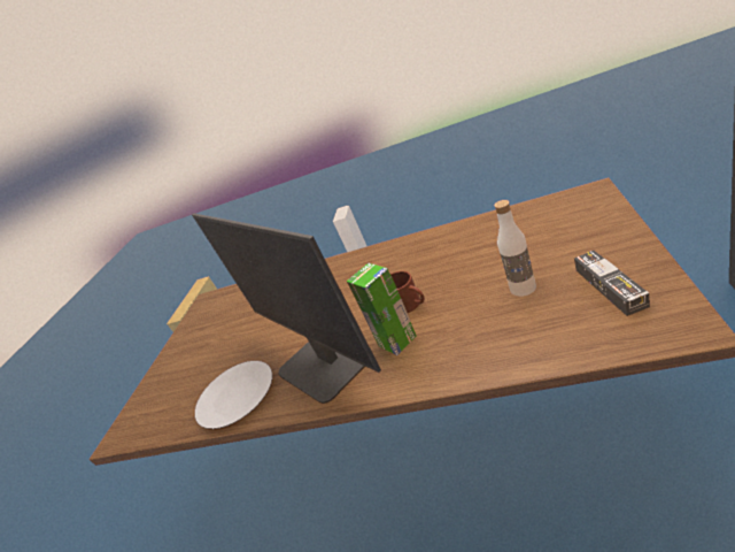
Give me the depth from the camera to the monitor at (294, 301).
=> 991 millimeters.
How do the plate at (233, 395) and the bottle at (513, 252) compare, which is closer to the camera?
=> The bottle.
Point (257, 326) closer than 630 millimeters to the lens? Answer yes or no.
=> No.
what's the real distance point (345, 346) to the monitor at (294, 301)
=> 148 millimeters.
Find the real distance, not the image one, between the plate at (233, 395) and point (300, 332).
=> 257 millimeters.
